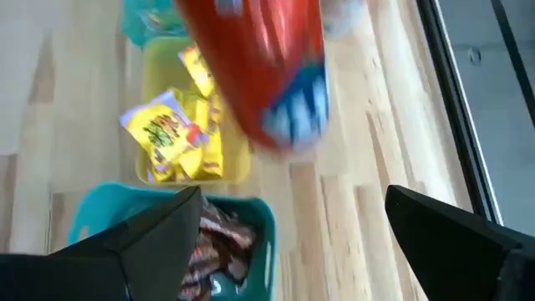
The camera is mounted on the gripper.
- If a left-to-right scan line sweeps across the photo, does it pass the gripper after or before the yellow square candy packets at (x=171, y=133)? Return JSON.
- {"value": "after"}
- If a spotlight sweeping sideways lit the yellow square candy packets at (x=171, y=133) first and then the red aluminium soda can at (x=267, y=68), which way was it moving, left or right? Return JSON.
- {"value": "right"}
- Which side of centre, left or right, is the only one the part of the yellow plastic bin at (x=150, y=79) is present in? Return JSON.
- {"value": "left"}
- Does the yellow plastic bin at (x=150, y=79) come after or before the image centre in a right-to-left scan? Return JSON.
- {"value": "after"}
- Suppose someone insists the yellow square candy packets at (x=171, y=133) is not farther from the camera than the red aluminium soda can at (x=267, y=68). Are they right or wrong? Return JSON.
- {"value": "wrong"}
